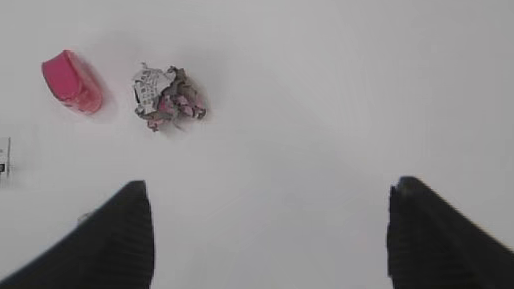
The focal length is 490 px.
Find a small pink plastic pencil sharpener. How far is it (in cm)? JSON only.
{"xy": [72, 83], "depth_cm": 29.2}
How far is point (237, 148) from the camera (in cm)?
32.0
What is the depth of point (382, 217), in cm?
31.0
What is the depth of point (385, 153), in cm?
31.8
